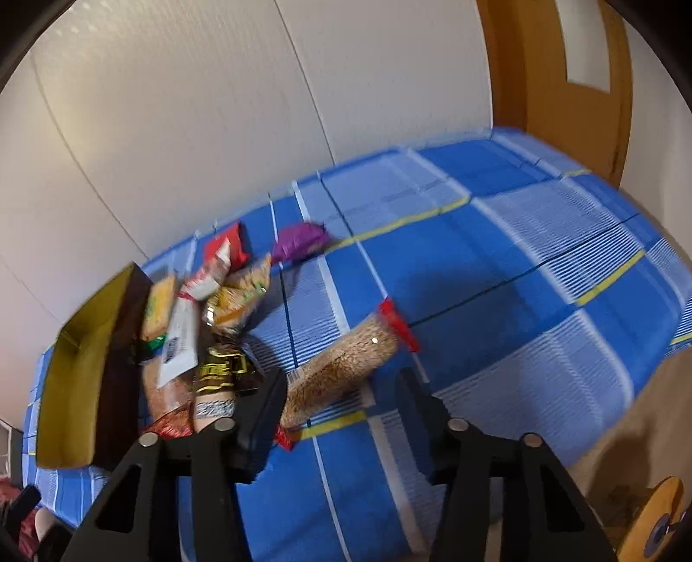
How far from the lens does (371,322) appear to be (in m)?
0.162

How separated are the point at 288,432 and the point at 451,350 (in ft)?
0.388

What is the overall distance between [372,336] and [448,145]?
34.9cm

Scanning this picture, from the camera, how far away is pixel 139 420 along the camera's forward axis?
0.190m

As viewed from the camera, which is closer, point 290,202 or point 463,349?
point 463,349

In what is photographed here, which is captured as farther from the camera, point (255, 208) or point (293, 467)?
point (255, 208)

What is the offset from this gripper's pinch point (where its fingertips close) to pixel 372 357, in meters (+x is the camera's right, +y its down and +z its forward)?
(0.017, -0.004, 0.022)

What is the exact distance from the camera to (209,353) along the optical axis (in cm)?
17.7

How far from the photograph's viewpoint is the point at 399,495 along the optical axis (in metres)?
0.116

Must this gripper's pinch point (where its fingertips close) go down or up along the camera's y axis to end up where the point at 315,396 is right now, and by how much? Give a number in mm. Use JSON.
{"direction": "down", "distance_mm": 19}

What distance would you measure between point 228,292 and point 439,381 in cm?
17.6

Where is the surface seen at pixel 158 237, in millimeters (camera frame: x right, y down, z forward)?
(-335, -117, 397)

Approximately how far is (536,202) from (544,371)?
19.6cm

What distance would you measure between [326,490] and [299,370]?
7.7cm

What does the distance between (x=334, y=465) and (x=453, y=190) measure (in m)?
0.287

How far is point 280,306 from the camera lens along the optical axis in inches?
8.90

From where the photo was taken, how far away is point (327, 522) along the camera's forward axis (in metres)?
0.114

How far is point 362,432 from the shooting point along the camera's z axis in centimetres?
14.6

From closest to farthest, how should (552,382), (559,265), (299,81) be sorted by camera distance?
(552,382) < (559,265) < (299,81)

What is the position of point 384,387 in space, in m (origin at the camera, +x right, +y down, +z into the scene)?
(0.028, 0.054, 0.160)

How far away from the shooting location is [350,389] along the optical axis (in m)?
0.164

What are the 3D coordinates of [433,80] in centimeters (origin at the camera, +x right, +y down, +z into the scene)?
(16.3, -38.7, 32.5)

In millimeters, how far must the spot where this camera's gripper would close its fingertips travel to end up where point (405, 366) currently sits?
54

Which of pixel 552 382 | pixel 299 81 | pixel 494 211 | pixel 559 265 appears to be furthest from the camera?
pixel 299 81

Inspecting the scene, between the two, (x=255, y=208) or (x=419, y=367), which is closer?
(x=419, y=367)

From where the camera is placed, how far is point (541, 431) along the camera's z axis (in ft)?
0.358

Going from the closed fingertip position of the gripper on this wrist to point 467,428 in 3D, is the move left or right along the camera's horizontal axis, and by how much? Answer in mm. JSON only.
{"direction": "right", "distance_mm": 39}
